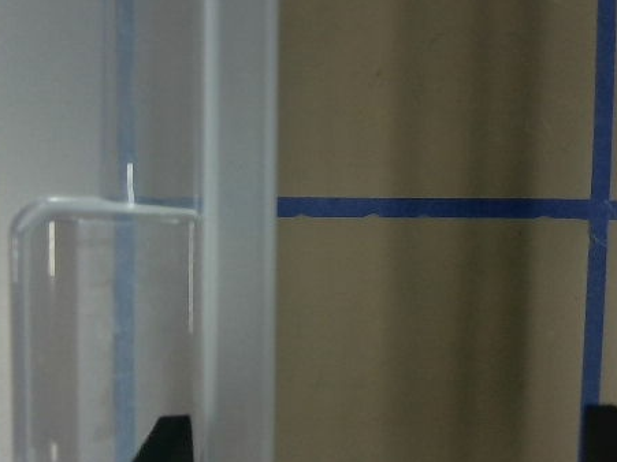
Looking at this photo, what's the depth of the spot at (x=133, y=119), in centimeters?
I'd say 31.1 centimeters.
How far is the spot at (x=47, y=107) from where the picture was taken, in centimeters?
31.1 centimeters, roughly.
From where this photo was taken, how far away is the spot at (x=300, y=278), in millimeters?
Estimated at 323 millimeters.
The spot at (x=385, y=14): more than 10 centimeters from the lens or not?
yes
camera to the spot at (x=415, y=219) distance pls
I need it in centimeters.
That's 31.9 centimeters.
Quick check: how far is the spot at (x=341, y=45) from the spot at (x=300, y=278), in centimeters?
Looks like 11.7 centimeters.
